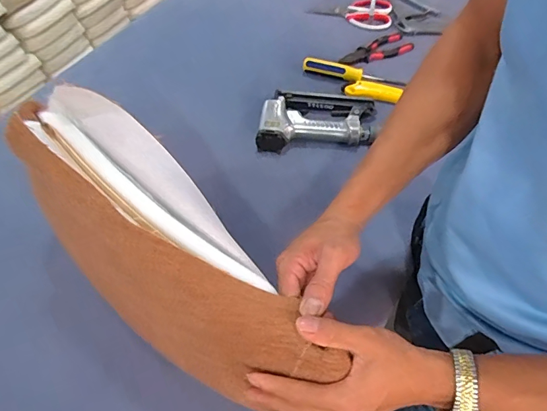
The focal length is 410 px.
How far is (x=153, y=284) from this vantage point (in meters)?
0.373

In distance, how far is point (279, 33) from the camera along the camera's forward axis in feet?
3.046

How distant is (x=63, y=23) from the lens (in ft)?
4.963

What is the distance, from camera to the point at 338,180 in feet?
2.185

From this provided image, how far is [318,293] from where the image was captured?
13.89 inches

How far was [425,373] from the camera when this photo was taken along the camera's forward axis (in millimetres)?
326

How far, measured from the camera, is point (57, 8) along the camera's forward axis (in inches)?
57.83

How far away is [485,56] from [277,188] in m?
0.367

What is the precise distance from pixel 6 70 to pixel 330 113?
123.7 centimetres

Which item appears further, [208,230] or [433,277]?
[433,277]

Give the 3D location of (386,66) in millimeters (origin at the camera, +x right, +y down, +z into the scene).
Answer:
(222, -270, 790)

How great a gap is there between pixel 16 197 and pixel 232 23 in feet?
1.894

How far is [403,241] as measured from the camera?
58.3 centimetres

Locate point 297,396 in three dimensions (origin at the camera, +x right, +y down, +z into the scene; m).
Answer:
(0.020, 0.159, 0.336)

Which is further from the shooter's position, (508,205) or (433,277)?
(433,277)

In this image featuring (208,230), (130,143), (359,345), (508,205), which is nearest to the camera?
(508,205)

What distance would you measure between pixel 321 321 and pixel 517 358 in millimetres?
160

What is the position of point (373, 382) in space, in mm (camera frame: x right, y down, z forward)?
(80, 142, 323)

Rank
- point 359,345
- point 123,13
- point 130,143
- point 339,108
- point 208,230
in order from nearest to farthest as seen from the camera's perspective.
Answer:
1. point 359,345
2. point 208,230
3. point 130,143
4. point 339,108
5. point 123,13

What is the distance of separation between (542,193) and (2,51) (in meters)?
1.605

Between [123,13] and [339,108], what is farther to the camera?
[123,13]

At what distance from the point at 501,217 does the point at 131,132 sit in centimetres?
35.5

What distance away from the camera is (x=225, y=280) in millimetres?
344
